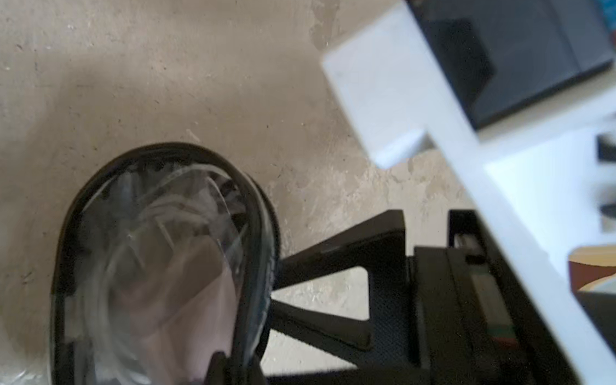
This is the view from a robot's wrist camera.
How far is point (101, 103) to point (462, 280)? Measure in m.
0.142 m

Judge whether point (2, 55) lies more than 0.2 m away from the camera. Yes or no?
no

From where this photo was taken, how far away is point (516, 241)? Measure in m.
0.084 m

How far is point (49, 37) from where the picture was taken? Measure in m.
0.123 m

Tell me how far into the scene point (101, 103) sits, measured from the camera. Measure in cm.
13.8 cm

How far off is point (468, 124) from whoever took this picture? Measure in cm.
7.9 cm

